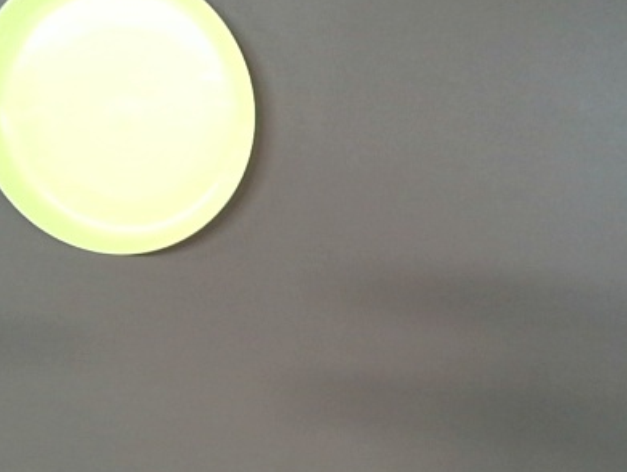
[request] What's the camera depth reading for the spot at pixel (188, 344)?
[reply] 452 millimeters
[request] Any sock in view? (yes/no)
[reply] No
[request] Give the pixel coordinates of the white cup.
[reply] Not in frame
